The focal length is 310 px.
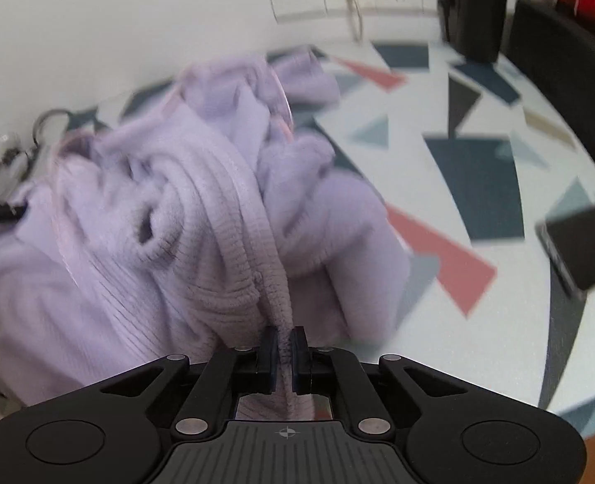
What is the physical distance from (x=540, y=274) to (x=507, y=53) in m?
0.47

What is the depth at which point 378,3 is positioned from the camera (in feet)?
1.33

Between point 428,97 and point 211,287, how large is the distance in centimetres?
37.6

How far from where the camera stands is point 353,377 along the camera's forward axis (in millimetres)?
78

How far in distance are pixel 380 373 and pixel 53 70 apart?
743 millimetres

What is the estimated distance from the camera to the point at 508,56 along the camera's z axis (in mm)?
409

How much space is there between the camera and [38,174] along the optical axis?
0.45 metres

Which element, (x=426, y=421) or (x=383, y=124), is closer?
(x=426, y=421)

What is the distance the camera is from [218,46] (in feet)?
1.54

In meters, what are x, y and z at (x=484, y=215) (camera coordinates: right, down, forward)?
(0.176, -0.027, 0.254)

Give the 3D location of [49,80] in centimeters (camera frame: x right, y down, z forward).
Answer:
(-51.7, -35.9, 43.3)

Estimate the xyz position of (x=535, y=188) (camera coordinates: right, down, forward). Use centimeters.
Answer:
(25.9, -6.2, 26.2)

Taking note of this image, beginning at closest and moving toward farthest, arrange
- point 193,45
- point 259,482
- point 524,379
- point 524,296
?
point 259,482
point 524,379
point 524,296
point 193,45

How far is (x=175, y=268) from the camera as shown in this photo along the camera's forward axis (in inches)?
4.90

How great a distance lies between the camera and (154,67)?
1.584 ft

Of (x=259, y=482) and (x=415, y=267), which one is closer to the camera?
(x=259, y=482)

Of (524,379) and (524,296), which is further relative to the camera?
(524,296)

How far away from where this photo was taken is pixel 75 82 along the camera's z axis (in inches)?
18.13

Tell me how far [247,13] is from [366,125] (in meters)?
0.32

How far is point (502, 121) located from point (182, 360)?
0.43 metres

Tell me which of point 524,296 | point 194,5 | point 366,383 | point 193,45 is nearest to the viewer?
point 366,383

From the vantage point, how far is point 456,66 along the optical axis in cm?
39.9

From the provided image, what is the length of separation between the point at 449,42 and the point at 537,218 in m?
0.41
